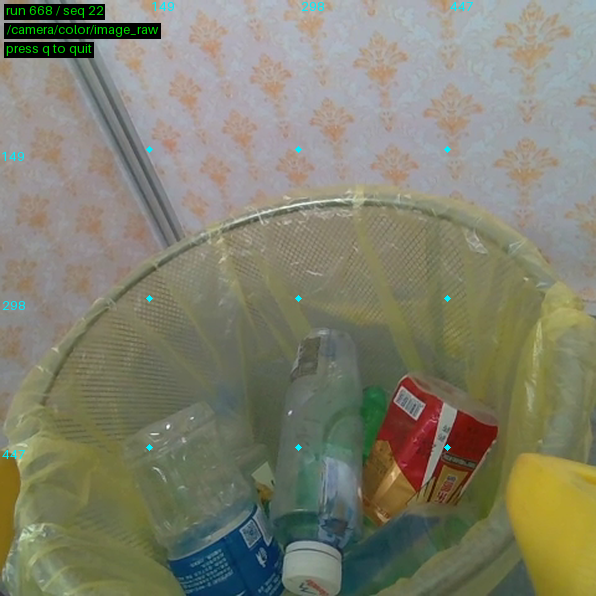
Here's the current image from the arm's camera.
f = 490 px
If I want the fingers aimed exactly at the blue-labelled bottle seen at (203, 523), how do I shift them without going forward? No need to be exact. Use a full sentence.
The horizontal and vertical correction to target the blue-labelled bottle seen at (203, 523) is 4 centimeters left and 17 centimeters down.
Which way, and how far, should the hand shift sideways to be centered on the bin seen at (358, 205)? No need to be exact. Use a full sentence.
The side offset from the fingertips to the bin seen at (358, 205) works out to 6 centimeters right.
